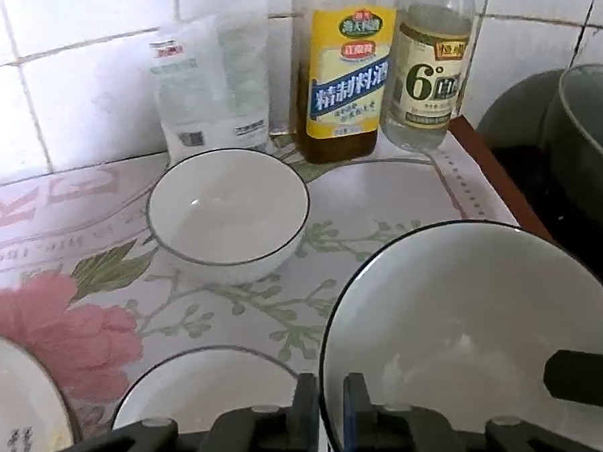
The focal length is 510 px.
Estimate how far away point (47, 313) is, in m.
0.36
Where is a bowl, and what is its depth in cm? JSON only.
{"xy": [227, 215], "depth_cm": 40.2}
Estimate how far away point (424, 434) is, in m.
0.09
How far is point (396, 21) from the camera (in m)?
0.42
